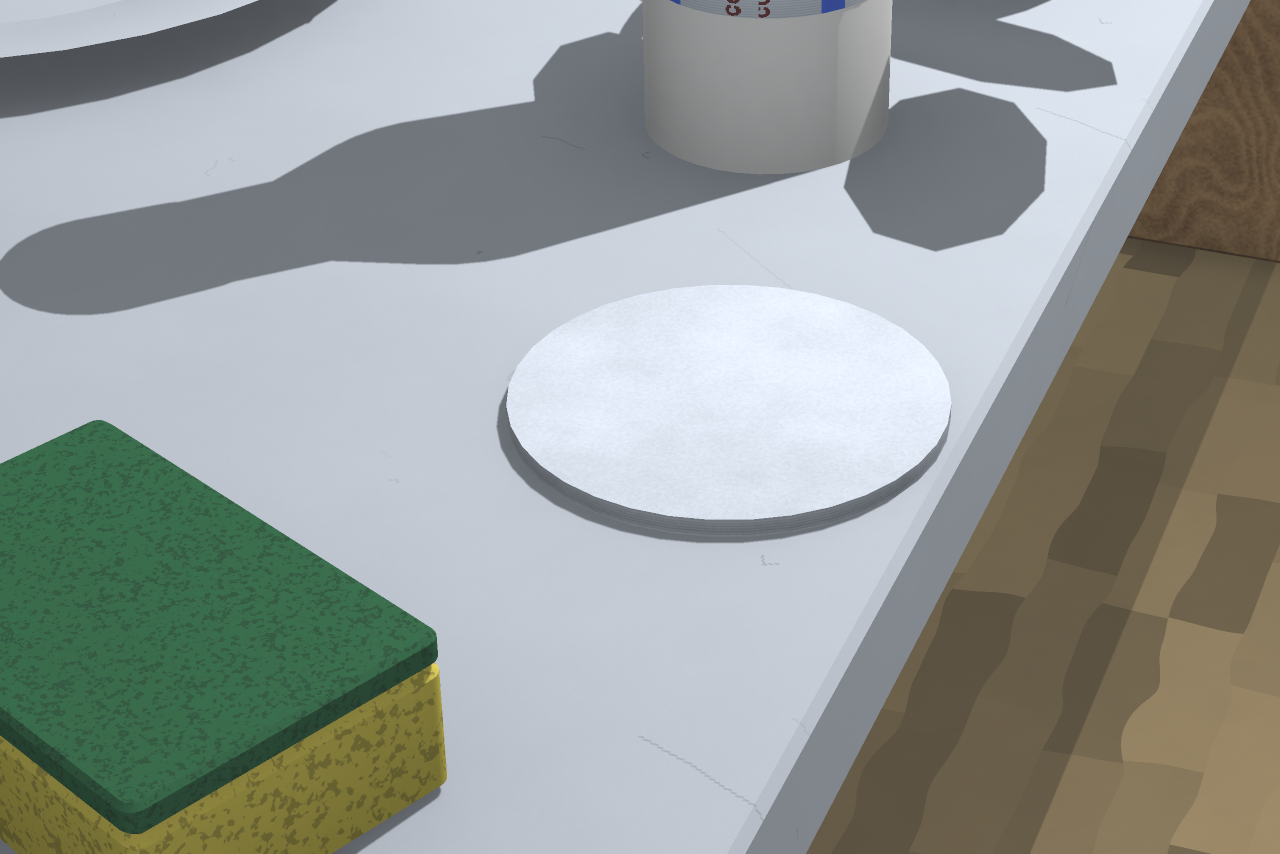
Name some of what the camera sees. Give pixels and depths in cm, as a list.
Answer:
- coaster [728, 410]: 53.8 cm

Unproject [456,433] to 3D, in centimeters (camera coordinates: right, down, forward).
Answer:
(-3.7, 0.1, 54.0)

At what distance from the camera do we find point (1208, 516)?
173.9 cm

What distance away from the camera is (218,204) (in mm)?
626

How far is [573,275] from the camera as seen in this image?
59.4cm

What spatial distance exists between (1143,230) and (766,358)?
1540 millimetres

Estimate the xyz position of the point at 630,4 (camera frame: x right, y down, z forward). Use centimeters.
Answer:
(-0.3, -11.4, 71.9)

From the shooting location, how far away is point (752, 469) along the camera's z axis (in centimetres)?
51.9

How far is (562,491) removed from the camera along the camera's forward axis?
519mm

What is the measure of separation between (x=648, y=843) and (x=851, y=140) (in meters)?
0.25

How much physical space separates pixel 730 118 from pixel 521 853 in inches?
9.60

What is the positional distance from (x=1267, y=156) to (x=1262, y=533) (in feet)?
1.23

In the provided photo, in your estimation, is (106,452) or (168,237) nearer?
(106,452)

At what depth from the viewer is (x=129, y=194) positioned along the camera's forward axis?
631mm

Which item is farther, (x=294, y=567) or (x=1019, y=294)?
(x=1019, y=294)

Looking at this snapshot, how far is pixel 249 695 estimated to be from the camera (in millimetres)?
417

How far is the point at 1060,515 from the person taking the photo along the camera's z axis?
1.74m

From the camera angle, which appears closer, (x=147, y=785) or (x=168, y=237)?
(x=147, y=785)
